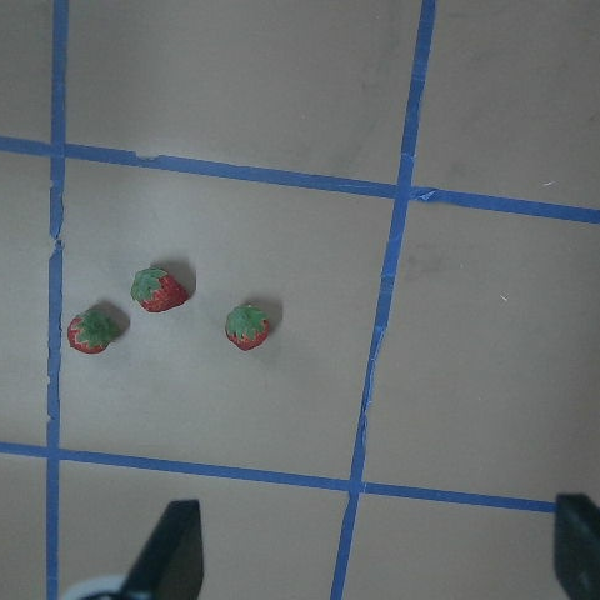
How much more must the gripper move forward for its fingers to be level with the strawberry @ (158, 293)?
242 millimetres

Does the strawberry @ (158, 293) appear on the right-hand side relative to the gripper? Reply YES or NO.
NO

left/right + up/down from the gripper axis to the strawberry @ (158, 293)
left by 133 millimetres, up by 39 millimetres

